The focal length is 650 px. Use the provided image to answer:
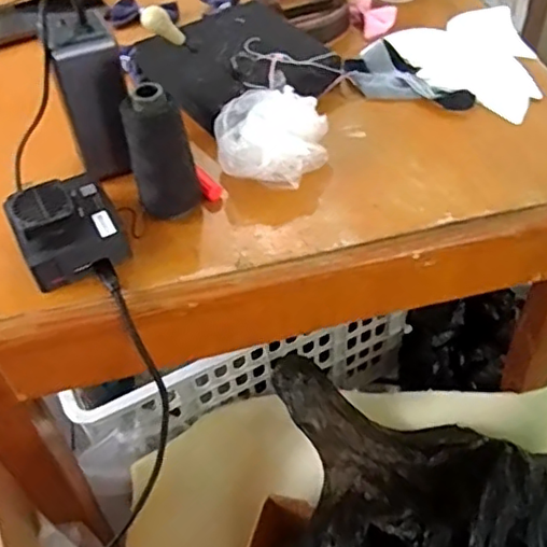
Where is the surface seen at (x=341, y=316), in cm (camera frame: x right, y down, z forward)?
(6.2, 3.8, 58.8)

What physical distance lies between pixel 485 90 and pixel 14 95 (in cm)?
45.9

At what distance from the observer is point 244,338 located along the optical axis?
58.3 cm

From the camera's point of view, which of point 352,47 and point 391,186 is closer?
point 391,186

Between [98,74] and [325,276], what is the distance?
0.232 metres

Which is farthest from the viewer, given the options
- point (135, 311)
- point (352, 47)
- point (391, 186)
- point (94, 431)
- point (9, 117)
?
point (94, 431)

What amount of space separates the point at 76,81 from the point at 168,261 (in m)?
0.151

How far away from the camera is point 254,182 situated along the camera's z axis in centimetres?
56.1

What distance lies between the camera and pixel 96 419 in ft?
2.605

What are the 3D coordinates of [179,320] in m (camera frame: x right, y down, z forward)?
(-0.072, 0.035, 0.516)

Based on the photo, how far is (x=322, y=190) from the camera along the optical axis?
556mm

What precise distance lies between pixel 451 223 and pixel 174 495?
0.592m

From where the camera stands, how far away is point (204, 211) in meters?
0.541

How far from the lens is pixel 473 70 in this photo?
659 millimetres

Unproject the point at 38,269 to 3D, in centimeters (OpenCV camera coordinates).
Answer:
(-16.5, -0.4, 48.0)

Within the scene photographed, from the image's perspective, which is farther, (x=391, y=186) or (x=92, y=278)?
(x=391, y=186)

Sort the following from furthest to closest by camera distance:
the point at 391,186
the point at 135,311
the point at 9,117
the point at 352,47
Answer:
the point at 352,47 → the point at 9,117 → the point at 391,186 → the point at 135,311

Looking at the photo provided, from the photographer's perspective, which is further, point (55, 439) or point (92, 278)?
point (55, 439)

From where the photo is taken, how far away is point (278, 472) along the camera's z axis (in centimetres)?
91.8

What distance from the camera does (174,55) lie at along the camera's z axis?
634mm

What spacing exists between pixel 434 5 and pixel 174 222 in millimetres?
437

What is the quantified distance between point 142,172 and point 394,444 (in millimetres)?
512

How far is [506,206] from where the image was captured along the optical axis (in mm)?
534
